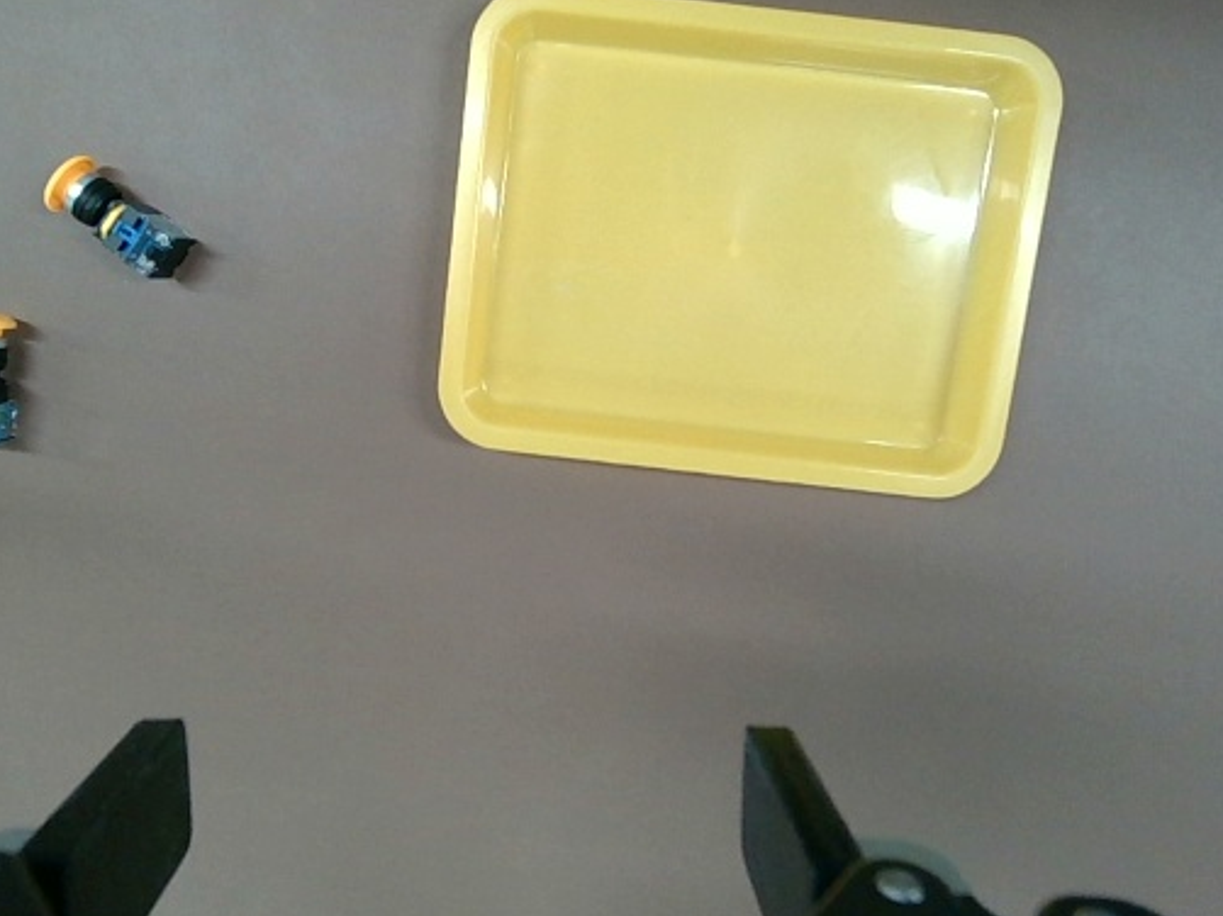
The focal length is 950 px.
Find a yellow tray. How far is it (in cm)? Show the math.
Position in the image: (749, 264)
Endpoints: (454, 210), (1030, 273)
Size in the image = √((1030 − 454)² + (273 − 210)²) = 579 px
True size ≈ 33.6 cm
Depth = focal length × true size ÷ size in the image = 950 × 33.6 ÷ 579 = 55.1 cm
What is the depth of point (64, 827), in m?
0.12
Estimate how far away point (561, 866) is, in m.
0.61
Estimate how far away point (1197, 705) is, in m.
0.59
